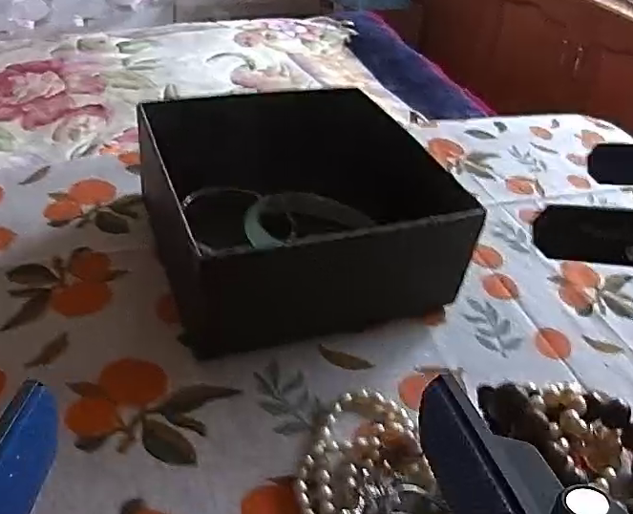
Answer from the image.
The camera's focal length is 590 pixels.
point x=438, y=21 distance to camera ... 186.4 cm
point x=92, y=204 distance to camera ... 30.3 cm
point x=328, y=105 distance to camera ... 32.2 cm
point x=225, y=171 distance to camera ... 31.4 cm
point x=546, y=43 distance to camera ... 150.3 cm
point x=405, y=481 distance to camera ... 19.5 cm
